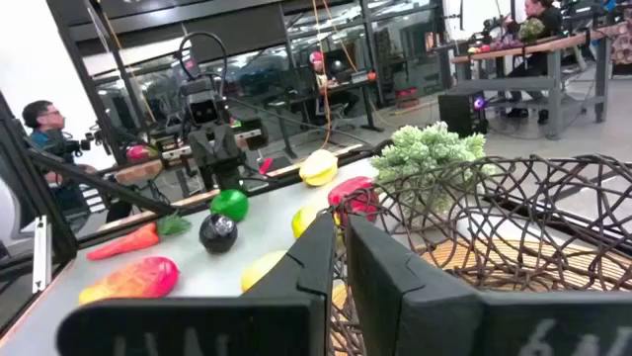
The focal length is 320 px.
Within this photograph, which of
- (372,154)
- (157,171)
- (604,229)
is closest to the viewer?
(604,229)

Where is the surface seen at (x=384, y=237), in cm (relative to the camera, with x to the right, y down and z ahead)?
(1.9, 1.7, 8.6)

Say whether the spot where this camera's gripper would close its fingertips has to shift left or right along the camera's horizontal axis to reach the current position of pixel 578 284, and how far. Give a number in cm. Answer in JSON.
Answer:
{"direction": "right", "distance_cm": 22.5}

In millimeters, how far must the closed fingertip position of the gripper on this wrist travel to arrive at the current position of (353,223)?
10

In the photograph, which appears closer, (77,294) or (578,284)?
(578,284)

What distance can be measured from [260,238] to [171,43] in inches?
193.23

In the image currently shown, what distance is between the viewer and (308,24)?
15.395 ft

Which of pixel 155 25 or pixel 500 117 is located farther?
pixel 155 25

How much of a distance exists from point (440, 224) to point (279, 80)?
4610 millimetres

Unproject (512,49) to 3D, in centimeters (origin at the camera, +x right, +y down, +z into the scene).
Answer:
(181.7, -114.7, 292.3)

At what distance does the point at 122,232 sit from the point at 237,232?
0.32 m

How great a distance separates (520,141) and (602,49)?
109.5 cm

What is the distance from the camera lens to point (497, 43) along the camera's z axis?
3.27 metres

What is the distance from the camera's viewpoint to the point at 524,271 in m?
0.32

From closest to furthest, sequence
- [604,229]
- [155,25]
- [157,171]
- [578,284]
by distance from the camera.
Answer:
[578,284] < [604,229] < [157,171] < [155,25]

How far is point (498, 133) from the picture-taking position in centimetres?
334.8

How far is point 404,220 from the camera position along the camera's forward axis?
36.0 centimetres

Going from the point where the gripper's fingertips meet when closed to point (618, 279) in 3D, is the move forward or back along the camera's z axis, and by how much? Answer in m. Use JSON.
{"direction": "forward", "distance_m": 0.155}

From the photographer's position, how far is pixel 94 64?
4129mm

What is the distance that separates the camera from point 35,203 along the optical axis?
0.62m

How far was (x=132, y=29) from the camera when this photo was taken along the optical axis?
4.45 meters

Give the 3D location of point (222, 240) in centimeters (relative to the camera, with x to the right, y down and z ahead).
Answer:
(-14.6, 10.5, 51.4)

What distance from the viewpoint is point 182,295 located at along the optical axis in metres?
0.44

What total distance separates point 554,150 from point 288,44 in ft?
11.80

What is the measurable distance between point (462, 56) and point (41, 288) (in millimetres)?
3983

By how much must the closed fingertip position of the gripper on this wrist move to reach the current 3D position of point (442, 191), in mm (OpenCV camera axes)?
(140, 0, 266)

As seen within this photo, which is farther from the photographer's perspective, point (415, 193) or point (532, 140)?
point (532, 140)
